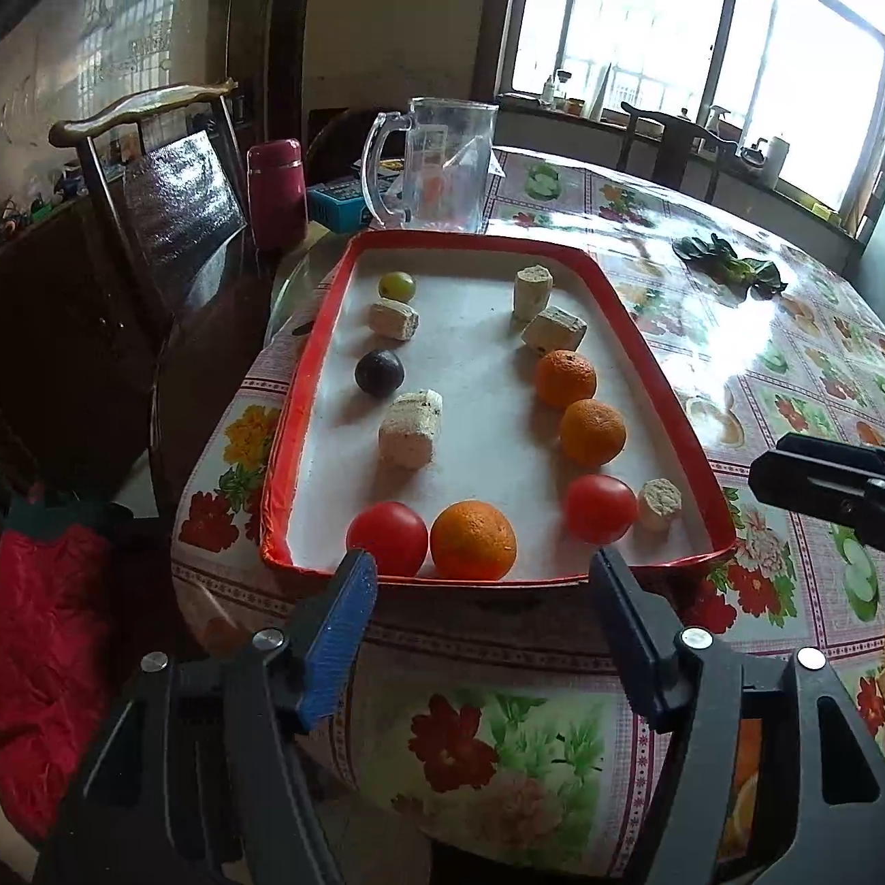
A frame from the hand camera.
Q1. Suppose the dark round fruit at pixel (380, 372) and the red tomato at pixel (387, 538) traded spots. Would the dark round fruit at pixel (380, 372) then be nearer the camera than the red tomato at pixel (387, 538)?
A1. yes

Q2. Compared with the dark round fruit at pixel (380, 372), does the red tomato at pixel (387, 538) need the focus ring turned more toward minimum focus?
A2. yes

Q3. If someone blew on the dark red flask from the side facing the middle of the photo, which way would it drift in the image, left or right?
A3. left

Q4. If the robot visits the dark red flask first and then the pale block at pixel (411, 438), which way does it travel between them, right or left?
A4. right

